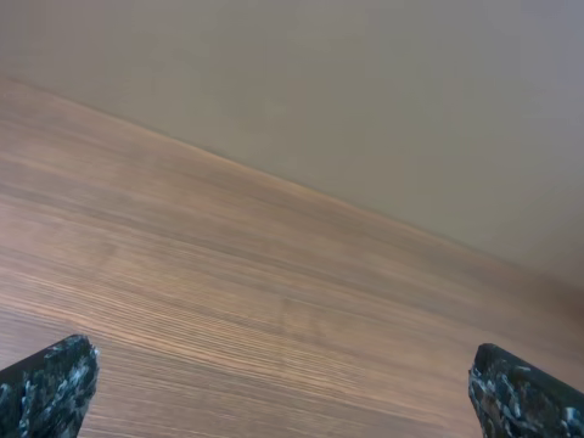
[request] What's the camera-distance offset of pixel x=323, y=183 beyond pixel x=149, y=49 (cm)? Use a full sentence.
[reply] The depth of pixel x=323, y=183 exceeds that of pixel x=149, y=49 by 10.9 centimetres.
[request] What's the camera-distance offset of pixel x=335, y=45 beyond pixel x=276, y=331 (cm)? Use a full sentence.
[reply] The depth of pixel x=335, y=45 exceeds that of pixel x=276, y=331 by 19.0 centimetres.
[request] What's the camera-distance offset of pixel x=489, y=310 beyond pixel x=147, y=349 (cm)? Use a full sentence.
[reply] The depth of pixel x=489, y=310 exceeds that of pixel x=147, y=349 by 25.9 centimetres.
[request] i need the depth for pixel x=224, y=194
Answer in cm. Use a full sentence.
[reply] The camera is separated from pixel x=224, y=194 by 51.0 centimetres.
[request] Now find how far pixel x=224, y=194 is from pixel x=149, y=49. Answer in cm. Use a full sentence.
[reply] The distance of pixel x=149, y=49 from pixel x=224, y=194 is about 22.6 centimetres.
